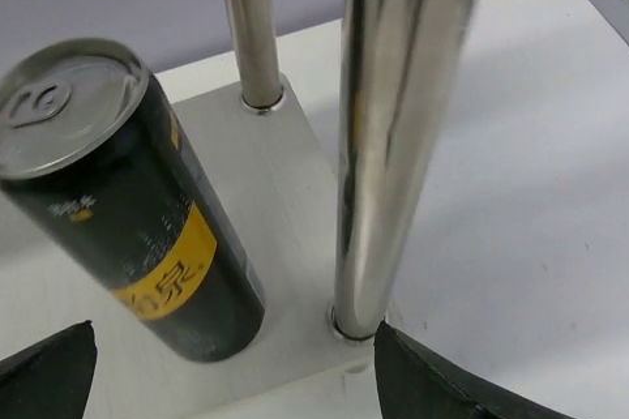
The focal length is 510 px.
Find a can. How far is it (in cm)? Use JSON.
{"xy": [78, 137], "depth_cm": 13.1}
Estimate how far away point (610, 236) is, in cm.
32.5
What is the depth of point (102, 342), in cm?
26.8
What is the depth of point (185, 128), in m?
0.321
